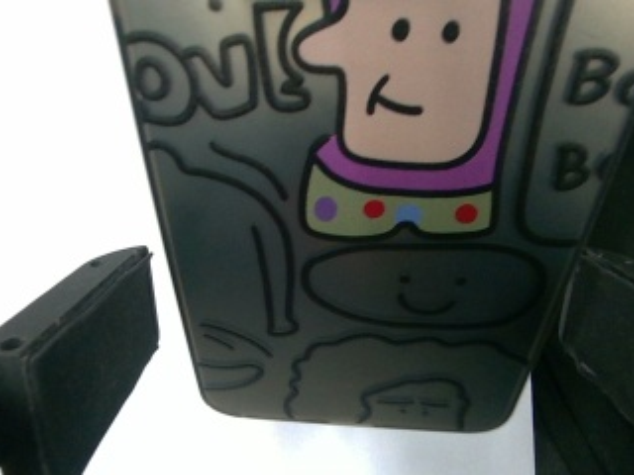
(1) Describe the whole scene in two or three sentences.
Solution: A dark, flat item with rounded corners, which looks like a phone case, is seen close up between two black gripper fingers. It is covered in black cartoon line drawings, with one coloured character wearing a purple hood and a green collar with dots. The background is plain and bright white.
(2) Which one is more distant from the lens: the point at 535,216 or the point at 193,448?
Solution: The point at 193,448.
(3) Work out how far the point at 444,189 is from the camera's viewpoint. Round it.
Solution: 7 cm.
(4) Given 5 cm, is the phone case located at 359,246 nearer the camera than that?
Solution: No.
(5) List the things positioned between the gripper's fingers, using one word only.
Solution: Case
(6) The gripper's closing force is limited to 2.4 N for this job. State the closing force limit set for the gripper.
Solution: The closing force limit is 2.4 N.
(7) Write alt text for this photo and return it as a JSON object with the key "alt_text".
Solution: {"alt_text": "A dark cartoon-printed case with a purple-hooded character, between two black gripper fingers against a white background."}
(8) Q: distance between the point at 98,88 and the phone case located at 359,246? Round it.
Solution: 16 cm.
